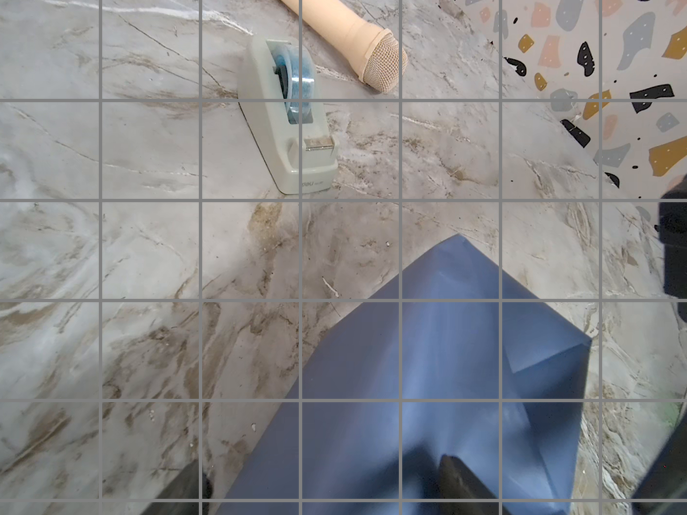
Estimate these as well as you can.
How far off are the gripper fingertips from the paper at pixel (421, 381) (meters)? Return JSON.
{"estimate_m": 0.041}

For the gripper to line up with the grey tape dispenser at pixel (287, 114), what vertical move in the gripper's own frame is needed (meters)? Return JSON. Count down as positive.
{"down_m": -0.091}

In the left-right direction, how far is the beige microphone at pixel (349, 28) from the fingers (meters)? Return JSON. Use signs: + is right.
{"right_m": 0.031}

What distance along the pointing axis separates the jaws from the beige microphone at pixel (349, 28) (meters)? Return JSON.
{"estimate_m": 0.355}

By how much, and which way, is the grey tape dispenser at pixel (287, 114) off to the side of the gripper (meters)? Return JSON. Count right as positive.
{"right_m": -0.026}

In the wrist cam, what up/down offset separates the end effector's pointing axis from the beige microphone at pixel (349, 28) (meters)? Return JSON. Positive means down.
{"down_m": -0.168}

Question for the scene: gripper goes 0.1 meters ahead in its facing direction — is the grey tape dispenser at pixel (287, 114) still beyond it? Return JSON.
{"estimate": true}

